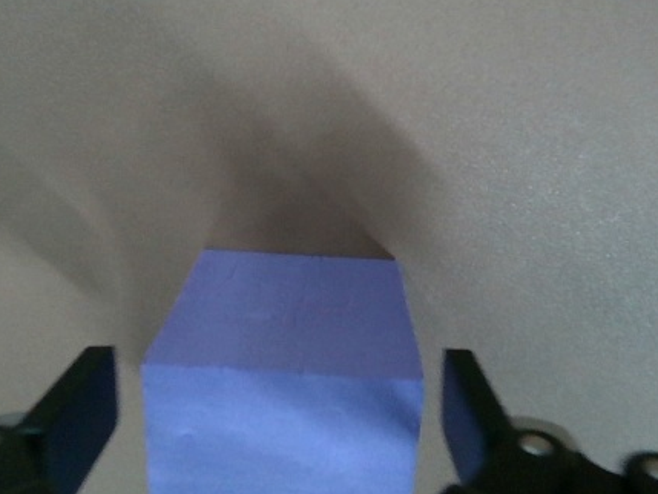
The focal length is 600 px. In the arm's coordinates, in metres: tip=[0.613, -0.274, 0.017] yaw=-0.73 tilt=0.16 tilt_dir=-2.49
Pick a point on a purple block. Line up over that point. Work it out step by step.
Purple block: pixel (282, 378)
Spot straight below the gripper: (278, 386)
Gap right in the picture ≈ 0.005 m
Gap up in the picture ≈ 0.025 m
Picture right, in the arm's axes = (cos(yaw), sin(yaw)) = (cos(-0.73), sin(-0.73)) = (0.745, -0.667)
Picture up, in the arm's axes = (-sin(yaw), cos(yaw)) = (0.667, 0.745)
Move = gap right * picture right + gap up * picture up = 0.005 * (0.745, -0.667) + 0.025 * (0.667, 0.745) = (0.020, 0.015) m
Goal = tip + move = (0.613, -0.274) + (0.020, 0.015) = (0.633, -0.259) m
Length of the move = sqrt(0.020^2 + 0.015^2) = 0.025 m
Already lined up (within 0.02 m)? 0.025 >= 0.02, so no
